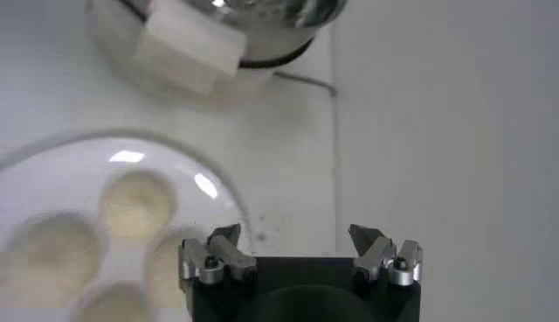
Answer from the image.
<question>Which is at a greater distance from the camera, the surface at (382, 212) or the baozi @ (130, 206)?</question>
<answer>surface at (382, 212)</answer>
<question>Is the surface at (484, 223) or is the plate @ (210, 171) the farther one from the camera?</question>
<answer>plate @ (210, 171)</answer>
<question>How much deeper does the surface at (524, 243) sit in the image than the surface at (402, 281), in cm? A rough figure will do. Leave out the unit.</question>
<answer>16</answer>
<question>which of the surface at (401, 129) and the surface at (5, 160) does the camera see from farther away</question>
<answer>surface at (401, 129)</answer>
<question>Depth of the surface at (176, 226) from the viewer, in cm? A rough figure will do. Leave out the unit.</question>
<answer>37</answer>
<question>What distance separates the baozi @ (130, 206) from the plate @ (210, 171), in cm? A rough figure will do. Leave out the unit.</question>
<answer>11</answer>
